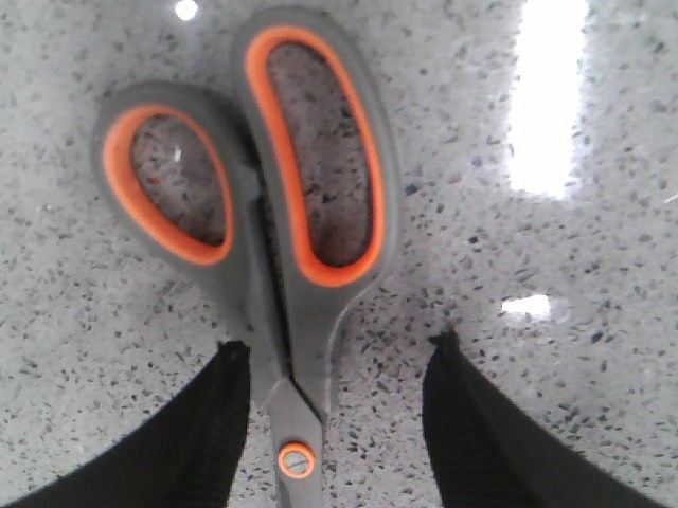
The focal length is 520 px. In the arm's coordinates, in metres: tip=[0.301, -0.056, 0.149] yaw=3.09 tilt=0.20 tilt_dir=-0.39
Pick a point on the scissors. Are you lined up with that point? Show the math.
Scissors: at (288, 318)
Where the gripper would land: (358, 316)
Offset right in the picture ≈ -0.017 m
Offset up in the picture ≈ 0.002 m
Picture right, in the arm's axes = (cos(yaw), sin(yaw)) = (cos(3.09), sin(3.09)) = (-0.999, 0.052)
Picture up, in the arm's axes = (-sin(yaw), cos(yaw)) = (-0.052, -0.999)
Move = offset right × picture right + offset up × picture up = -0.017 × (-0.999, 0.052) + 0.002 × (-0.052, -0.999) = (0.017, -0.003) m
New position = tip + move = (0.301, -0.056) + (0.017, -0.003) = (0.318, -0.059) m
Distance to move = √(0.017² + (-0.003)²) = 0.017 m
Lined up (within 0.02 m)? 0.017 < 0.02, so yes
